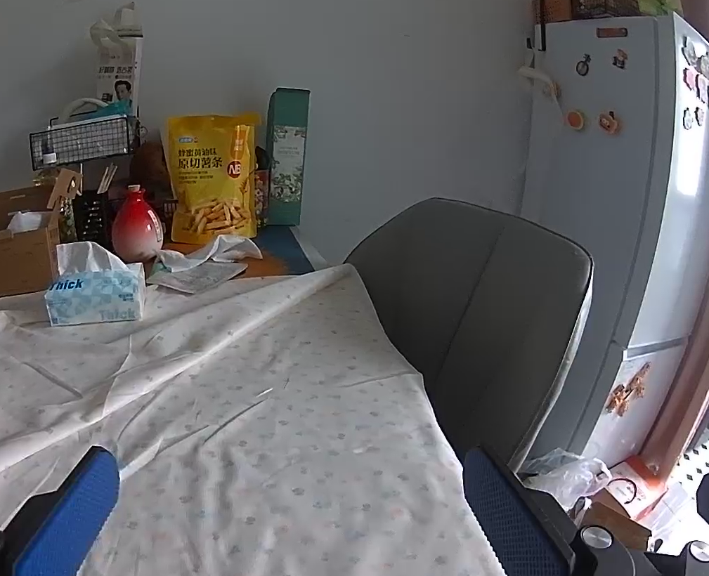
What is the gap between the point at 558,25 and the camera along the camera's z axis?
3.386 feet

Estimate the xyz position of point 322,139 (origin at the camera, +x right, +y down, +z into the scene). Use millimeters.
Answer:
(-77, -408, 1135)

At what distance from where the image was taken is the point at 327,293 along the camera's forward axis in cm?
69.2

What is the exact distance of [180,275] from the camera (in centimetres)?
69.8

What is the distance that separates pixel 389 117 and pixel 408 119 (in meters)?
0.056

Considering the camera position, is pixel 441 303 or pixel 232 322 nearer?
pixel 232 322

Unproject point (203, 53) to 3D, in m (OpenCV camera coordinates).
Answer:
(-0.365, -0.625, 0.959)

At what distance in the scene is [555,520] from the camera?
7.7cm

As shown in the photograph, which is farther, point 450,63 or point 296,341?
point 450,63

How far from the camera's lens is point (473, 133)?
1.226m

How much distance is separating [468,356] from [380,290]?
0.205 metres

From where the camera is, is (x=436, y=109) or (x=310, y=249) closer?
(x=310, y=249)

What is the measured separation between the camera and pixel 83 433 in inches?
13.02

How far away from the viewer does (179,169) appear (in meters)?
0.857

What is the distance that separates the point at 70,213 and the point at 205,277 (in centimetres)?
40.9

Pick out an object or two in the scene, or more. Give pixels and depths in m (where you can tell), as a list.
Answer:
- open cardboard box [15,247]: 0.559 m
- yellow snack bag [212,177]: 0.871 m
- black wire basket [86,138]
- blue tissue box [96,296]: 0.507 m
- crumpled white tissue [219,249]: 0.786 m

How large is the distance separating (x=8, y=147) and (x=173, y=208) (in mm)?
565

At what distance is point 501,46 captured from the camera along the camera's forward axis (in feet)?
3.733
